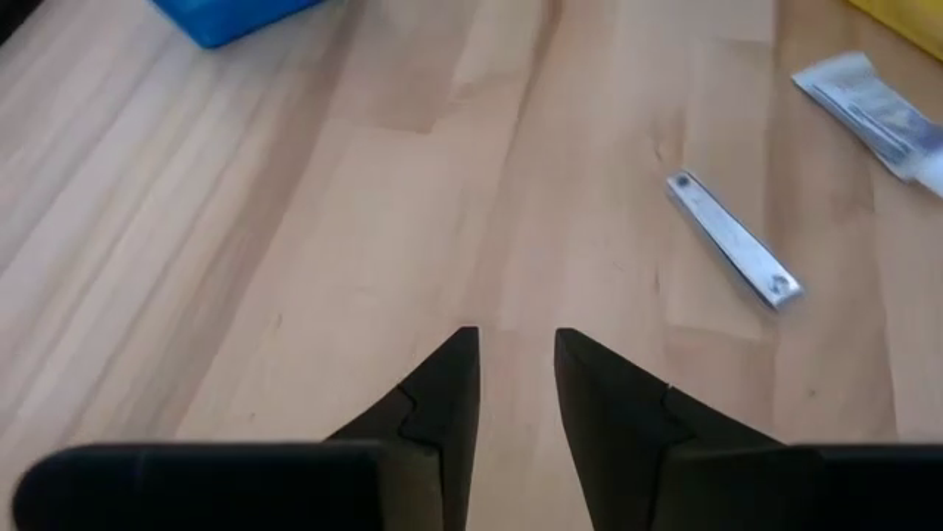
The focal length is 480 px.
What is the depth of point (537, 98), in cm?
28.0
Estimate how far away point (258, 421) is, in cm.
21.4
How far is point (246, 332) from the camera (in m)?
0.233
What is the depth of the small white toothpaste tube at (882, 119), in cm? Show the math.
Physical size ≈ 2.9 cm
Endpoints: (863, 141), (902, 99)
Size in the image = √((902 − 863)² + (141 − 99)²) = 57 px
Distance = focal length × physical size / size in the image = 480 × 2.9 / 57 = 24.4 cm
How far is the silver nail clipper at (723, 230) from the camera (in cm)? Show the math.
Physical size ≈ 7.9 cm
Endpoints: (672, 176), (788, 299)
Size in the image = √((788 − 672)² + (299 − 176)²) = 169 px
Distance = focal length × physical size / size in the image = 480 × 7.9 / 169 = 22.4 cm
